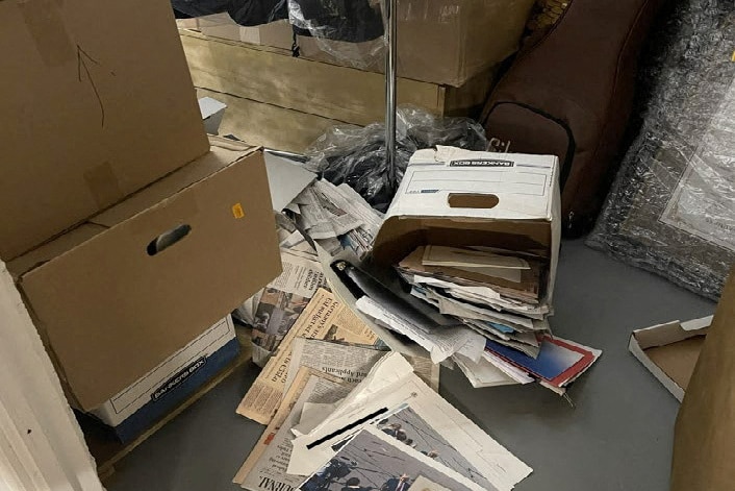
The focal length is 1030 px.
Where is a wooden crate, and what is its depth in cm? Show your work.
Position in the image: (305, 92)
Endpoints: (193, 79), (480, 107)
Apparent size = √((480 - 193)² + (107 - 79)²) = 288 px
Real size ≈ 68.1 cm
Distance from the camera = focal length · real size / apparent size = 1030 · 68.1 / 288 = 243.6 cm
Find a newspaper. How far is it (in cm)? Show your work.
Position in the image: (350, 361)
Endpoints: (292, 354), (438, 370)
Apparent size = √((438 - 292)² + (370 - 354)²) = 147 px
Real size ≈ 27.5 cm
Distance from the camera = focal length · real size / apparent size = 1030 · 27.5 / 147 = 192.7 cm
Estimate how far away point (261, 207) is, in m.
1.741
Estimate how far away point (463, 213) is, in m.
1.793
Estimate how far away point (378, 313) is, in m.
1.880
